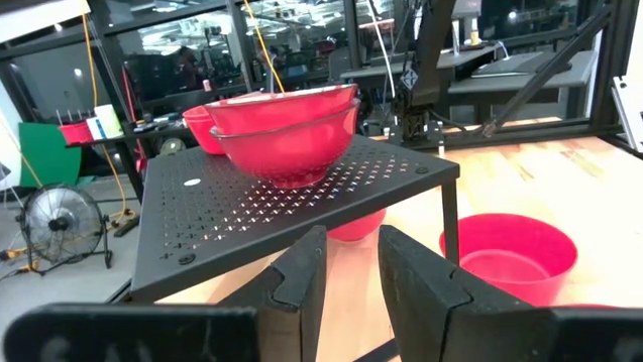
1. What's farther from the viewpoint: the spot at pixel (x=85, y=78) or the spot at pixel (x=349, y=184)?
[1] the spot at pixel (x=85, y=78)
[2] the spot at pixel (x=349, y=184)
1
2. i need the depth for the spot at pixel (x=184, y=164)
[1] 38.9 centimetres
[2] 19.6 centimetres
1
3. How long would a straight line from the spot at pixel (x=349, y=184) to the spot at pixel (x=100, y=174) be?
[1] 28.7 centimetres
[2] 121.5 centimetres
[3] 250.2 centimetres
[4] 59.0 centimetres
3
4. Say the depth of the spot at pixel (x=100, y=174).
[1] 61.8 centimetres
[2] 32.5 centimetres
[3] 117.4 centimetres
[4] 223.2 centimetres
4
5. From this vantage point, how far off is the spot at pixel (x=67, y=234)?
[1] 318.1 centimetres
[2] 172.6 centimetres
2
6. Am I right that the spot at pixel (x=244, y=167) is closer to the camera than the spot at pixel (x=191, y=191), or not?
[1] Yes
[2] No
1
